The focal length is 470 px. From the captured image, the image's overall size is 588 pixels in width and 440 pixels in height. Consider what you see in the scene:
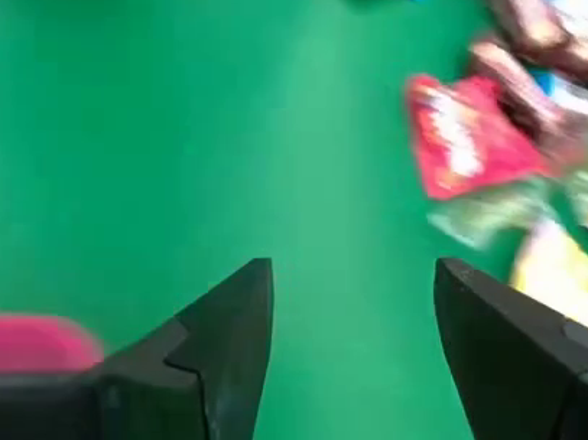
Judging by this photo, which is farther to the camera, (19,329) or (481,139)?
(481,139)

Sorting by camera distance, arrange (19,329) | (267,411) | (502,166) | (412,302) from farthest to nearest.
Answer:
(502,166), (412,302), (267,411), (19,329)

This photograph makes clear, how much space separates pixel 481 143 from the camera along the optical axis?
278mm

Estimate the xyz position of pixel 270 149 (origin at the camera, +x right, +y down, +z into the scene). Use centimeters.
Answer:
(-1.3, -4.2, 27.4)

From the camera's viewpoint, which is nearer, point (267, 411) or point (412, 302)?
point (267, 411)

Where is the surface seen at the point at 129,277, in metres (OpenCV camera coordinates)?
(-0.083, 0.029, 0.241)

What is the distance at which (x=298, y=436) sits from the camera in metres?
0.228

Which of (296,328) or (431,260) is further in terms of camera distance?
(431,260)

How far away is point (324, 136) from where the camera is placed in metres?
0.282

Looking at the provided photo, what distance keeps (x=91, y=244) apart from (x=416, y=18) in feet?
0.848

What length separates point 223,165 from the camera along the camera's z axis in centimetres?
26.7

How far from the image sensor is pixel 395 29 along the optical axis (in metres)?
0.317

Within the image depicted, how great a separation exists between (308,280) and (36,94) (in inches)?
7.27

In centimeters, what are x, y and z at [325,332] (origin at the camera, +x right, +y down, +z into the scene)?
(1.7, 5.8, 24.5)

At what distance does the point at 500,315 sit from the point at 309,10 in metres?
0.285

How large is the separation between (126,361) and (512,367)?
0.190ft

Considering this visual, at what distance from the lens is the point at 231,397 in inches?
2.73

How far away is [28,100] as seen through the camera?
0.864 ft

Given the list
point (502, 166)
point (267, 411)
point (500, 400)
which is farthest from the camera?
point (502, 166)

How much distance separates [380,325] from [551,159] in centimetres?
15.2

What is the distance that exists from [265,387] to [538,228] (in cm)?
18.1

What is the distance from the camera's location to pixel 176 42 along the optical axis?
0.947ft

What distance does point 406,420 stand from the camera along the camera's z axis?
23.7 centimetres
